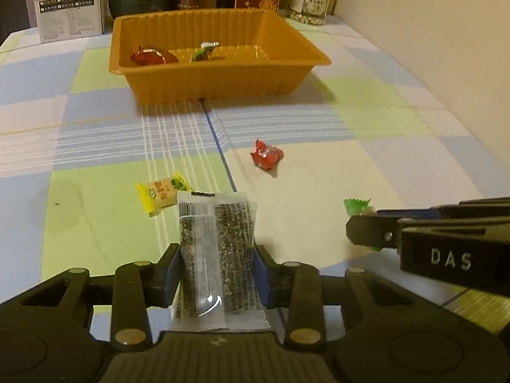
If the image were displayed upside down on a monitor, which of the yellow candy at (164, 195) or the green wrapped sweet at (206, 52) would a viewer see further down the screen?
the green wrapped sweet
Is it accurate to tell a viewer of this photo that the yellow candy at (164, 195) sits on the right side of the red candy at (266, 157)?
no
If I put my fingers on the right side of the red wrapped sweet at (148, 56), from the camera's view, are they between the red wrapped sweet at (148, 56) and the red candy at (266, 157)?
yes
